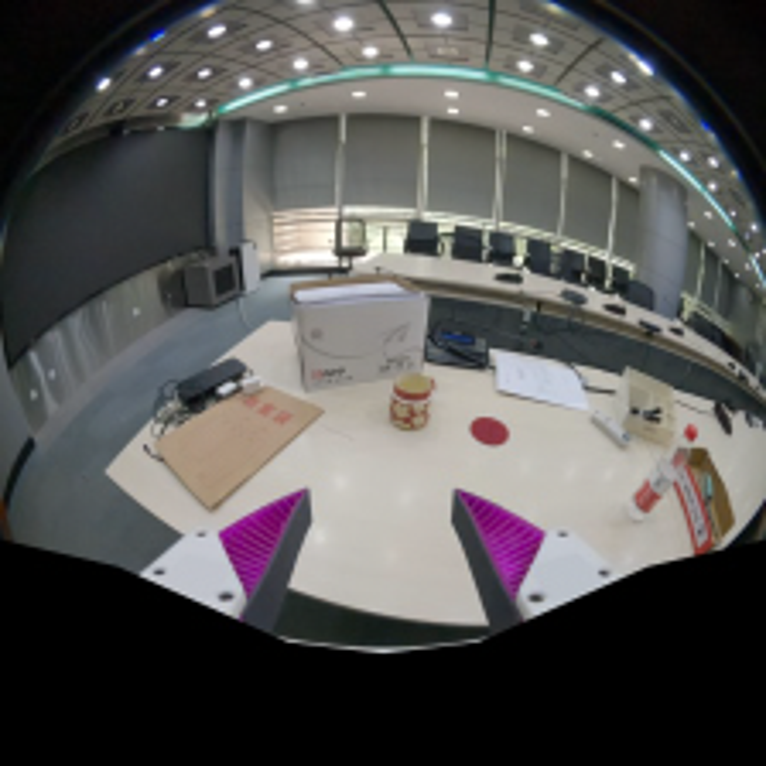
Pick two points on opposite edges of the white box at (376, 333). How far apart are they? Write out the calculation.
True span ≈ 31.2 cm
Endpoints: (295, 339), (425, 330)
Span in pixels = √((425 − 295)² + (339 − 330)²) = 130 px
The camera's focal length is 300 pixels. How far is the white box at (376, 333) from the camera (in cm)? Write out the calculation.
Distance = focal length × true span ÷ span in pixels = 300 × 31.2 ÷ 130 = 72.0 cm
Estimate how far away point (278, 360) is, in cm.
84.1
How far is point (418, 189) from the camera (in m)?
4.179
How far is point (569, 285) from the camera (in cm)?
218.8
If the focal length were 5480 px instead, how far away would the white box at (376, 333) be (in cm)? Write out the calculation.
Distance = focal length × true span ÷ span in pixels = 5480 × 31.2 ÷ 130 = 1315.2 cm
